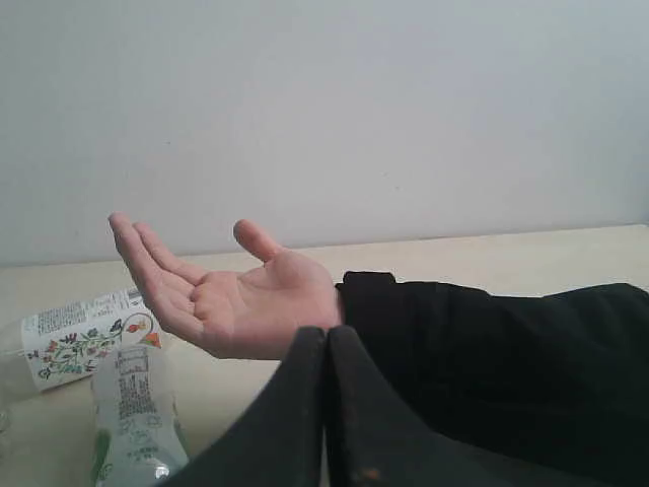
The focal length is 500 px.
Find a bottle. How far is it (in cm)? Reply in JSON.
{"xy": [138, 445], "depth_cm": 31.1}
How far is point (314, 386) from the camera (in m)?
0.089
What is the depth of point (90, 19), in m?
0.588
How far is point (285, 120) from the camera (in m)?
0.633
